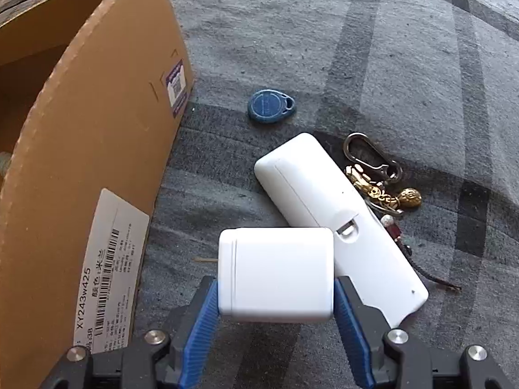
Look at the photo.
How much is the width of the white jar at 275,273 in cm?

4.8 cm

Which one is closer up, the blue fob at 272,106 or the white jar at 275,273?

the white jar

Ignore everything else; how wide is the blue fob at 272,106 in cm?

3.4 cm

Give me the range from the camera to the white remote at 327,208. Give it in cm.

16.0 cm

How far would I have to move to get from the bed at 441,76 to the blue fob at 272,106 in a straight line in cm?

15.4 cm

